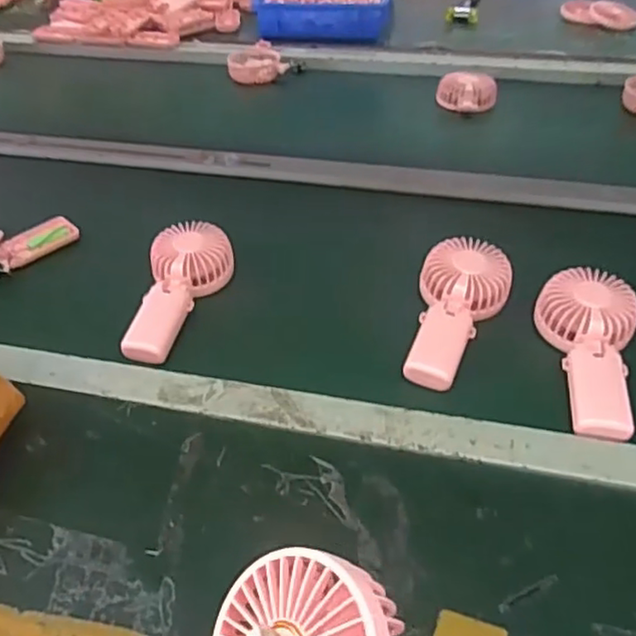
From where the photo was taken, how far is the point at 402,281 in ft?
2.840

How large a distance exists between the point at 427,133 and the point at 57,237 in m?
0.675

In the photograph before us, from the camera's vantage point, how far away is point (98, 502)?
502 mm

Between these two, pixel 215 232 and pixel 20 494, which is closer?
pixel 20 494

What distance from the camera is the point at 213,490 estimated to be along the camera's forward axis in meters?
0.513

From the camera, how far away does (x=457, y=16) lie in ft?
4.341

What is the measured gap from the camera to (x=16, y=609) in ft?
1.437

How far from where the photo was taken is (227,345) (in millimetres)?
844

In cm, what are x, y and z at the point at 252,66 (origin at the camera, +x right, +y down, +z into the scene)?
(-11.9, -45.0, 115.7)

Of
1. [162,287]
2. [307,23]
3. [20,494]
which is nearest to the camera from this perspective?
[20,494]

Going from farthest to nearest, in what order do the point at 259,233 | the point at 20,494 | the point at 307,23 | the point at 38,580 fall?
the point at 307,23, the point at 259,233, the point at 20,494, the point at 38,580

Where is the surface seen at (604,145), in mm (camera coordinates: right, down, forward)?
(458, -276, 1069)

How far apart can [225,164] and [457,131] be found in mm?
443

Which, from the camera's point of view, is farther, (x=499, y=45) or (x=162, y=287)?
(x=499, y=45)

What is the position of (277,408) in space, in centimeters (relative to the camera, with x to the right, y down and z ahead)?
(-3.7, 8.0, 56.7)

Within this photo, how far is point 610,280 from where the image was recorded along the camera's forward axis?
64.3 cm

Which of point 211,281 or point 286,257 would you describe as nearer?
point 211,281

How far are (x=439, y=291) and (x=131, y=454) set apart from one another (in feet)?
1.108

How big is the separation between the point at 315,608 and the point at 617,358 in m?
0.428

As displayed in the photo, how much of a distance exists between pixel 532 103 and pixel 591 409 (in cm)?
67.1

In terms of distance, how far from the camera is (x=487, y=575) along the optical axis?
1.523 feet

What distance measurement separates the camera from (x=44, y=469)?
0.524 metres
